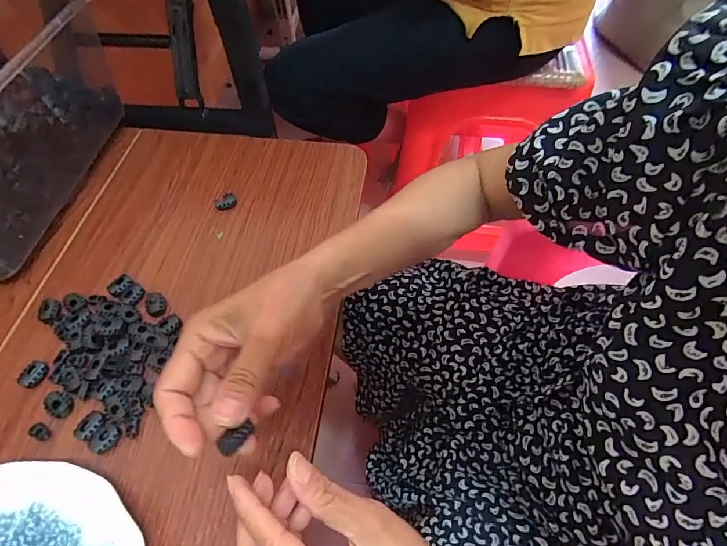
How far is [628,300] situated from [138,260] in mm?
425

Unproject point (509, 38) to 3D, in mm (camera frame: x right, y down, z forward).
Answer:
(194, -312, 563)

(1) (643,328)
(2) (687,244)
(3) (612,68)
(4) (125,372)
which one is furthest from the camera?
(3) (612,68)

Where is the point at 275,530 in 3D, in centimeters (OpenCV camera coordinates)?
(-4.5, 13.3, 21.9)

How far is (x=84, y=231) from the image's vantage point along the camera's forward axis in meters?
0.440

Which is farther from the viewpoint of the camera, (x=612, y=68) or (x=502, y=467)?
(x=612, y=68)

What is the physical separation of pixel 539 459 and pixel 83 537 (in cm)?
38.0

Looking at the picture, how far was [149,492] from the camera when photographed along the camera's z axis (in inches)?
12.23

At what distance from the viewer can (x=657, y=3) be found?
52.96 inches

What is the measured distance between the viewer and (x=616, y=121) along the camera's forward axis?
26.0 centimetres

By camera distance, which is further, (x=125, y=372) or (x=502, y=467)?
(x=502, y=467)

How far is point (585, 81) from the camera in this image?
2.115 feet

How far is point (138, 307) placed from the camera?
15.11 inches

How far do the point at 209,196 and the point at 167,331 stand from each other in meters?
0.165

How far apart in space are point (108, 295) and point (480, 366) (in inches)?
15.39

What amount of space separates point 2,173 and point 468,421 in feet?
1.704

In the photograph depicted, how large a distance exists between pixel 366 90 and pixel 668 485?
58.7cm

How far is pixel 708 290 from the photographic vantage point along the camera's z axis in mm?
212

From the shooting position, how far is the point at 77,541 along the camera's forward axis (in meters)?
0.280

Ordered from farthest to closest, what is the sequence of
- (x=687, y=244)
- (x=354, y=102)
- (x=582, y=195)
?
(x=354, y=102)
(x=582, y=195)
(x=687, y=244)

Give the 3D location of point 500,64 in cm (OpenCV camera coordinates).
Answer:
(19.6, -29.8, 60.7)

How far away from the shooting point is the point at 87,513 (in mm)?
287

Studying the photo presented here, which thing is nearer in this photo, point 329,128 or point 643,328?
point 643,328
